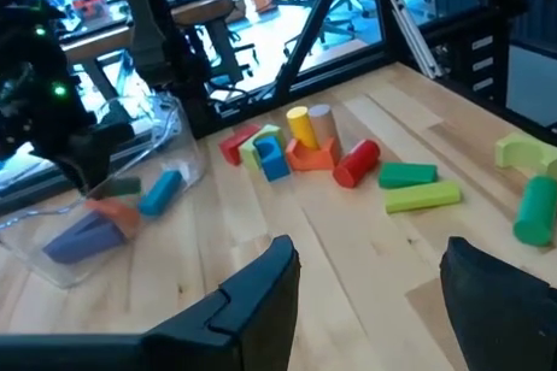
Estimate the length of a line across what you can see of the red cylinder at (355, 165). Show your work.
Physical span ≈ 6.6 cm
Edges: (337, 183), (376, 145)
Span in the image = sqrt((376 - 337)^2 + (183 - 145)^2) = 54 px
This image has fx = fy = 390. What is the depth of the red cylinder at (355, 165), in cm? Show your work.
Distance = focal length * physical span / span in the image = 390 * 6.6 / 54 = 47.7 cm
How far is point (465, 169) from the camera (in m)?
0.431
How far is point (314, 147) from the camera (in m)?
0.516
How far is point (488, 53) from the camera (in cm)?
74.7
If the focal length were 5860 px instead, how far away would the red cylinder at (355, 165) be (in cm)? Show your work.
Distance = focal length * physical span / span in the image = 5860 * 6.6 / 54 = 716.2 cm
